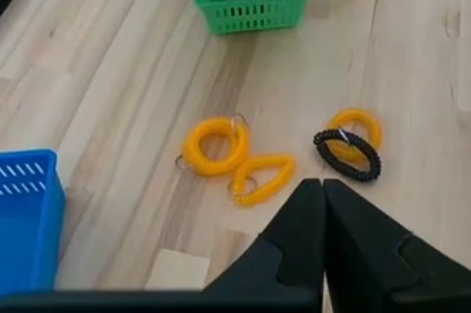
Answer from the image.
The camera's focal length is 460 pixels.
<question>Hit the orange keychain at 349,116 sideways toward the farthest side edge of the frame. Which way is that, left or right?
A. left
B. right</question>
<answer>A</answer>
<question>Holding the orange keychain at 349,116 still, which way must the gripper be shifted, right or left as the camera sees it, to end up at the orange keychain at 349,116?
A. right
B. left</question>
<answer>A</answer>
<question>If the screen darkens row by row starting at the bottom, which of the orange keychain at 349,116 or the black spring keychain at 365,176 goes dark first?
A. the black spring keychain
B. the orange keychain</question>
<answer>A</answer>
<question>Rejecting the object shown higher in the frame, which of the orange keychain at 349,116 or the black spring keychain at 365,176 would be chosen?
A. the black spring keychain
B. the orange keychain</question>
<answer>A</answer>
